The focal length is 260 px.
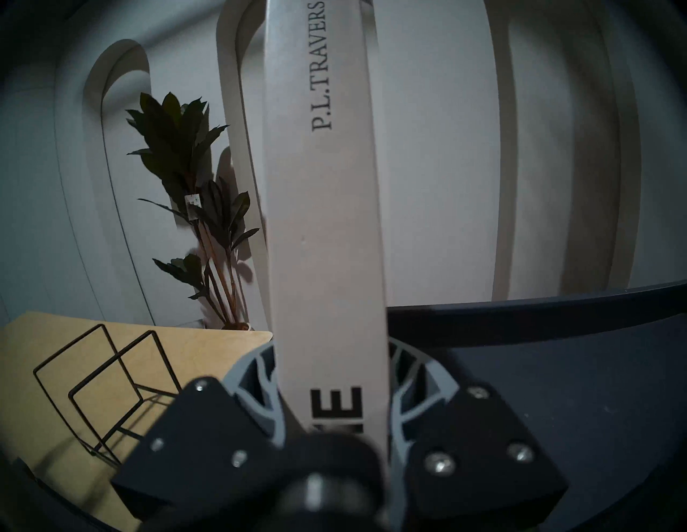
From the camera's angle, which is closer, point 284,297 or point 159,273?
point 284,297

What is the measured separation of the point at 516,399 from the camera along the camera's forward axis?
8.36 inches

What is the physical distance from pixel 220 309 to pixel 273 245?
1.689 meters

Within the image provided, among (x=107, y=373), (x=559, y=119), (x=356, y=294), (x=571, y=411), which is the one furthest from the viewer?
(x=559, y=119)

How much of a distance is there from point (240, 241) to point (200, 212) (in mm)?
250

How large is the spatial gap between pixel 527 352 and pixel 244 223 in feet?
4.695

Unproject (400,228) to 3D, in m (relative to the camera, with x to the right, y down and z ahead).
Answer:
(0.298, -0.179, 1.267)

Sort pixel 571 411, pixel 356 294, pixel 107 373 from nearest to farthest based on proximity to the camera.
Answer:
pixel 356 294, pixel 571 411, pixel 107 373

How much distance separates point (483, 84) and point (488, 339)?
1.199 meters

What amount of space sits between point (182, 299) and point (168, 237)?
50.8 cm

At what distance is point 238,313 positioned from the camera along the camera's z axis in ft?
5.289

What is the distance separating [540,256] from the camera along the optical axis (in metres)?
1.332

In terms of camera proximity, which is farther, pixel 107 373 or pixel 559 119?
pixel 559 119

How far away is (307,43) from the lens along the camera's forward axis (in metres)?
0.079

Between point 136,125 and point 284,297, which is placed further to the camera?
point 136,125

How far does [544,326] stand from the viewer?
262 mm

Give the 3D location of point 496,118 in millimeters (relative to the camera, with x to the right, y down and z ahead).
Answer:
(676, -631, 1019)

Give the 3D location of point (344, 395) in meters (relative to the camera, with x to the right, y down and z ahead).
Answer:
(0.001, 0.039, 0.076)

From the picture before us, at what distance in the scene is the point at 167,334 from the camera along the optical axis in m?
0.532

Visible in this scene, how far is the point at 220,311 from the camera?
159.1cm

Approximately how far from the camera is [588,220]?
3.956ft

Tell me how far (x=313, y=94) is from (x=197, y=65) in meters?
1.667

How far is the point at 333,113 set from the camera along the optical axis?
0.255 ft
